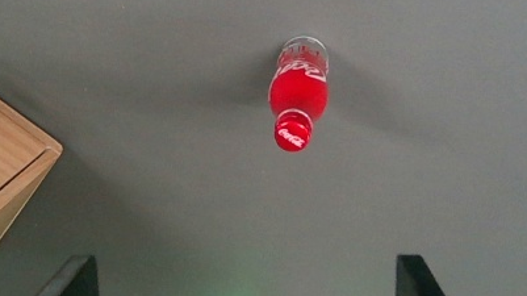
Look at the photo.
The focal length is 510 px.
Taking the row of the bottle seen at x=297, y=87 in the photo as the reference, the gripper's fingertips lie below it.
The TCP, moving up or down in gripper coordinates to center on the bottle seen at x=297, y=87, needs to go 0.9in up.
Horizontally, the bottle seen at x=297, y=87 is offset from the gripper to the right.
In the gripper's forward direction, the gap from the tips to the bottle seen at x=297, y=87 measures 10.2in.
